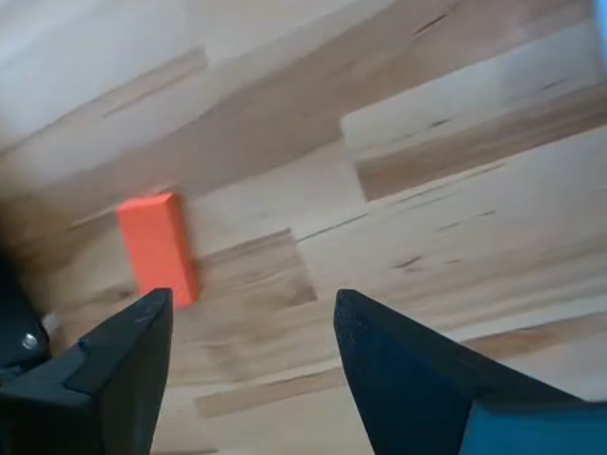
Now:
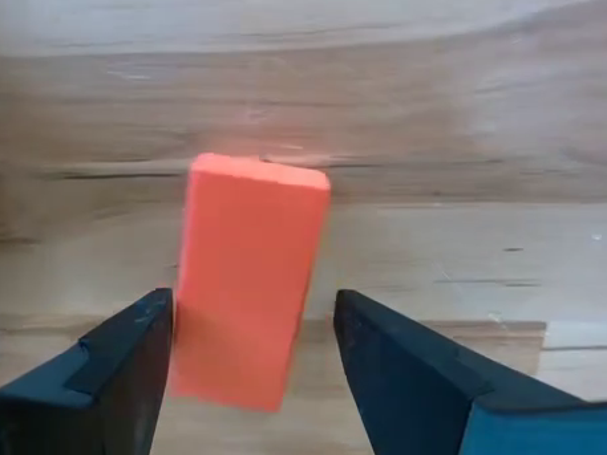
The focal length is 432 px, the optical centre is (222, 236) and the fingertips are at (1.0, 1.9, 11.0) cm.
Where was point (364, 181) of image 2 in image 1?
[187, 189]
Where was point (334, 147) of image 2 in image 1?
[169, 180]
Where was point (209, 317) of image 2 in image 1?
[149, 278]
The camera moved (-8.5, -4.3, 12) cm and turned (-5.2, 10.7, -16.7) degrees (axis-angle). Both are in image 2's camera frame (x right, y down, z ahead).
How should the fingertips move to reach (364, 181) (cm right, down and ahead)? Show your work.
In image 1: (187, 189)
Lens distortion: small
Corrected for the turn = (187, 189) rotated by (5.2, -10.7, 16.7) degrees = (125, 127)
Shift in x = 125 − 364 = -239 px
Pixels from centre = 125 − 222 = -97 px
Depth = (focal length × move right − pixels from centre × move ahead) ÷ shift = (432 × (-8.5) − (-97) × 12) ÷ (-239) = (-3672 − (-1164)) ÷ (-239) = -2508 ÷ (-239) = 10.5 cm
Right of the camera = (x − centre x) × depth ÷ focal length = (364 − 222) × 10.5 ÷ 432 = 3.5 cm
Down from the camera = (y − centre y) × depth ÷ focal length = (181 − 236) × 10.5 ÷ 432 = -1.3 cm
Offset = (right, down, depth) − fingertips = (3.5, -1.3, 10.5) − (1.0, 1.9, 11.0) = (2.5, -3.2, -0.5) cm
Between the fingers? no
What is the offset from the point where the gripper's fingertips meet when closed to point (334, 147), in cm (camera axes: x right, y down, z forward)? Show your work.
In image 1: (169, 180)
Lens distortion: small
Corrected for the turn = (169, 180) rotated by (5.2, -10.7, 16.7) degrees = (109, 111)
Shift in x = 109 − 334 = -225 px
Pixels from centre = 109 − 222 = -113 px
Depth = (focal length × move right − pixels from centre × move ahead) ÷ shift = (432 × (-8.5) − (-113) × 12) ÷ (-225) = (-3672 − (-1356)) ÷ (-225) = -2316 ÷ (-225) = 10.3 cm
Right of the camera = (x − centre x) × depth ÷ focal length = (334 − 222) × 10.3 ÷ 432 = 2.7 cm
Down from the camera = (y − centre y) × depth ÷ focal length = (147 − 236) × 10.3 ÷ 432 = -2.1 cm
Offset = (right, down, depth) − fingertips = (2.7, -2.1, 10.3) − (1.0, 1.9, 11.0) = (1.7, -4.0, -0.7) cm
Between the fingers? no
